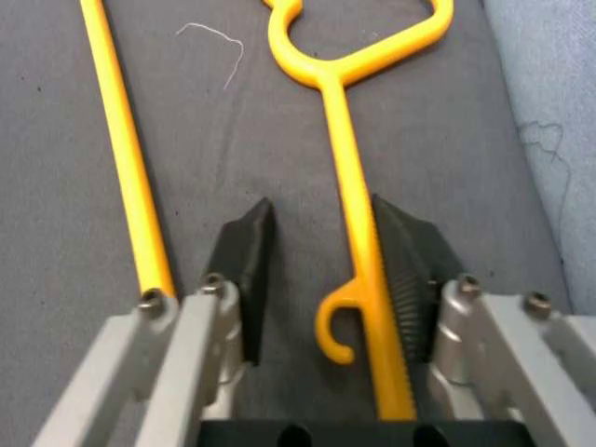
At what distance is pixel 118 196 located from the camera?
0.497 feet

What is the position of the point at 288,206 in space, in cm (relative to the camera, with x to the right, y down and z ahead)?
(-0.3, -0.7, 15.6)

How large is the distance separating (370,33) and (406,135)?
0.182ft

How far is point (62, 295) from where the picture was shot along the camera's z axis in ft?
0.458

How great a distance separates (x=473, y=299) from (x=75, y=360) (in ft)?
0.516

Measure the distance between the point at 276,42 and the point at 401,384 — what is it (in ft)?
0.475

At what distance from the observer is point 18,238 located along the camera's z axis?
144 millimetres

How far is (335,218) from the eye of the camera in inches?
6.14

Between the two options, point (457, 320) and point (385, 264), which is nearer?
point (457, 320)

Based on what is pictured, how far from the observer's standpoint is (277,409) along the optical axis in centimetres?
13.1

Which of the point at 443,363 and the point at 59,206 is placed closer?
the point at 443,363

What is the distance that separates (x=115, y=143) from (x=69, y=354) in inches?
2.99

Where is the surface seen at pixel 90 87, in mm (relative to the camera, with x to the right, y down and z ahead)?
(-111, -56, 165)

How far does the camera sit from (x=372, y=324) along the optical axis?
132 mm

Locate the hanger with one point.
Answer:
[349, 186]

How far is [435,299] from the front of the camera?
0.091m

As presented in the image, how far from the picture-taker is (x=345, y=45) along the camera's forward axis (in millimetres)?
182
